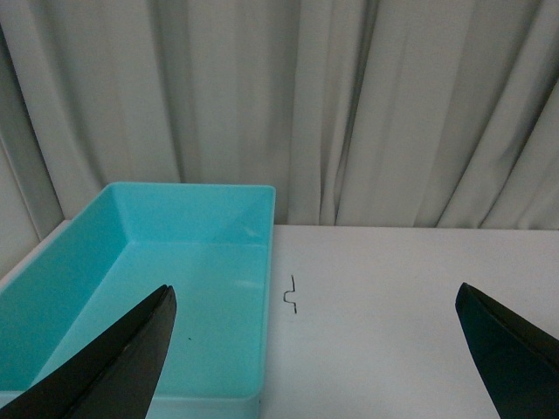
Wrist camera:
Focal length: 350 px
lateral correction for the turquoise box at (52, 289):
25.7 centimetres left.
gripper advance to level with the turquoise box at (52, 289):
21.0 centimetres.
